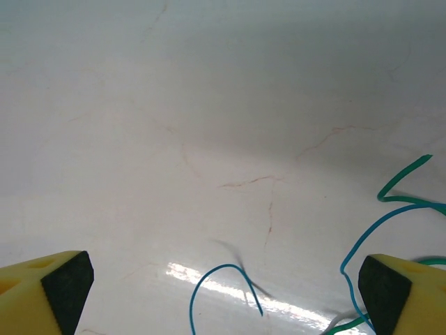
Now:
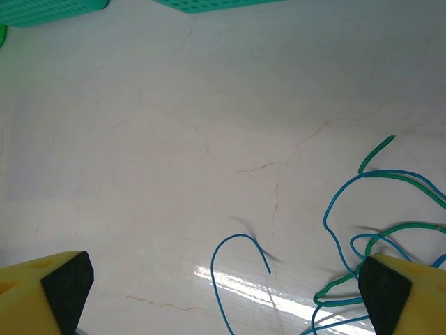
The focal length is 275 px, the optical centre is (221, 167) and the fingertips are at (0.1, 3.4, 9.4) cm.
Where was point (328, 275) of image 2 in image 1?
[332, 316]
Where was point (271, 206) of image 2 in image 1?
[263, 229]
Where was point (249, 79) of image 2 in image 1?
[238, 72]
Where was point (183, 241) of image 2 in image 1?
[153, 267]
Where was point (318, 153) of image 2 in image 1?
[325, 169]
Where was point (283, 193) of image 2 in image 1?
[278, 214]
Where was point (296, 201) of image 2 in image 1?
[295, 225]
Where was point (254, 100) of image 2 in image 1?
[243, 99]
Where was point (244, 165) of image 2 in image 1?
[231, 177]
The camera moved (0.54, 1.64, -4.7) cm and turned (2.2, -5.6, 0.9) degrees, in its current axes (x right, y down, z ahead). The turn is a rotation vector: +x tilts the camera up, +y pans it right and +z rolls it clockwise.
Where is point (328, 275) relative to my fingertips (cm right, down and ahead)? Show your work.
In image 1: (332, 316)
Lens distortion: small
With the camera's turn undone = (332, 316) rotated by (-2.2, 5.6, -0.9) degrees = (370, 335)
Shift in y = 335 - 275 = 60 px
Pixels from centre = 335 - 167 = 168 px
Depth = (focal length * move down - pixels from centre * move ahead) / shift = (275 * 1.64 - 168 * (-4.7)) / 60 = (451 - (-789.6)) / 60 = 1240.6 / 60 = 20.7 cm
Right of the camera = (x - centre x) * depth / focal length = (328 - 221) * 20.7 / 275 = 8.1 cm
Down from the camera = (y - centre y) * depth / focal length = (275 - 167) * 20.7 / 275 = 8.1 cm
Offset = (right, down, depth) - fingertips = (8.1, 8.1, 20.7) - (0.1, 3.4, 9.4) = (8.0, 4.7, 11.3) cm
Between the fingers? no
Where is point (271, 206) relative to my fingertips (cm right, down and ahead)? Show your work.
In image 1: (263, 229)
Lens distortion: small
With the camera's turn undone = (263, 229) rotated by (-2.2, 5.6, -0.9) degrees = (293, 241)
Shift in y = 241 - 206 = 35 px
Pixels from centre = 241 - 167 = 74 px
Depth = (focal length * move down - pixels from centre * move ahead) / shift = (275 * 1.64 - 74 * (-4.7)) / 35 = (451 - (-347.8)) / 35 = 798.8 / 35 = 22.8 cm
Right of the camera = (x - centre x) * depth / focal length = (271 - 221) * 22.8 / 275 = 4.1 cm
Down from the camera = (y - centre y) * depth / focal length = (206 - 167) * 22.8 / 275 = 3.2 cm
Offset = (right, down, depth) - fingertips = (4.1, 3.2, 22.8) - (0.1, 3.4, 9.4) = (4.0, -0.2, 13.4) cm
Between the fingers? no
